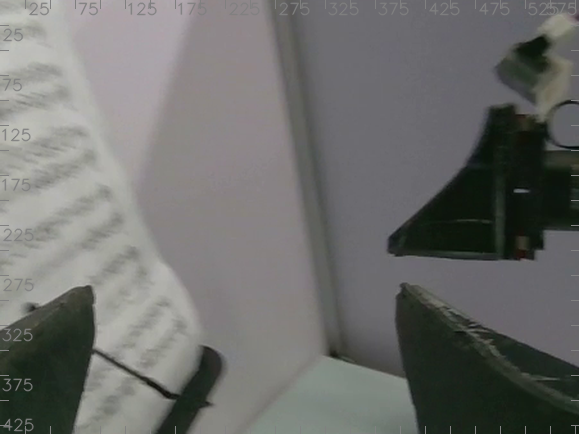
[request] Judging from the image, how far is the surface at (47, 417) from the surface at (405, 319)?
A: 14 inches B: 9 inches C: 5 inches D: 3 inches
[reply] D
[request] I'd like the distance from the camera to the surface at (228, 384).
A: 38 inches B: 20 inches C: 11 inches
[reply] A
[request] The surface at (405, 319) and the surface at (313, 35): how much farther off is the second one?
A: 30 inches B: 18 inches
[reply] A
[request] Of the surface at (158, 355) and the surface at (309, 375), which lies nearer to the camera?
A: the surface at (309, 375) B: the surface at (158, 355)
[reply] B
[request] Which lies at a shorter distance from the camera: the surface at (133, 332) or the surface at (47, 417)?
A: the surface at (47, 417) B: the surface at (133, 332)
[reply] A
